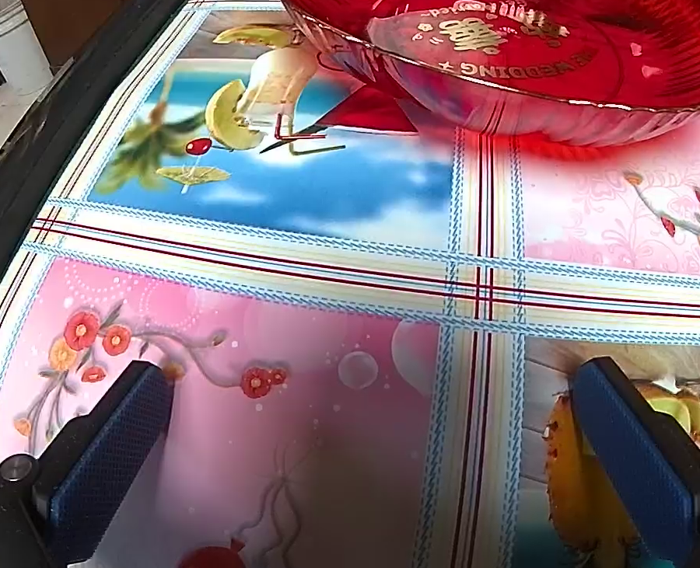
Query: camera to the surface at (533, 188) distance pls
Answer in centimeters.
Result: Around 14.5 cm.
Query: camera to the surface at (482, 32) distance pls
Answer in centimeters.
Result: Around 18.8 cm.
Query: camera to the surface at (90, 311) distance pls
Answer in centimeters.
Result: Around 13.0 cm.
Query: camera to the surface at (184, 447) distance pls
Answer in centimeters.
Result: Around 11.1 cm.
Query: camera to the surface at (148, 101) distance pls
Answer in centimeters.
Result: Around 17.4 cm.
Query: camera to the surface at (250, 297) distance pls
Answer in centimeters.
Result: Around 13.1 cm.
